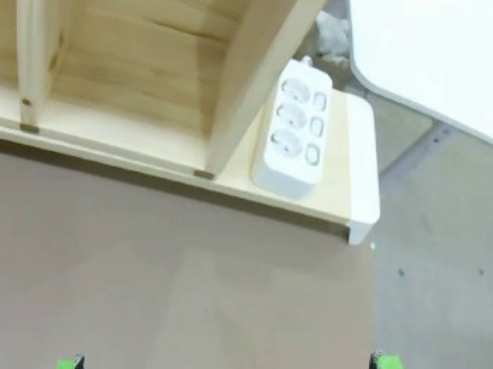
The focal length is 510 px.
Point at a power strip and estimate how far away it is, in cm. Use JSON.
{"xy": [304, 127], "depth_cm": 57.0}
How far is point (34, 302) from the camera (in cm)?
49.0
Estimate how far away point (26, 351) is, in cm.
46.7
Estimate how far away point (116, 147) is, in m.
0.512
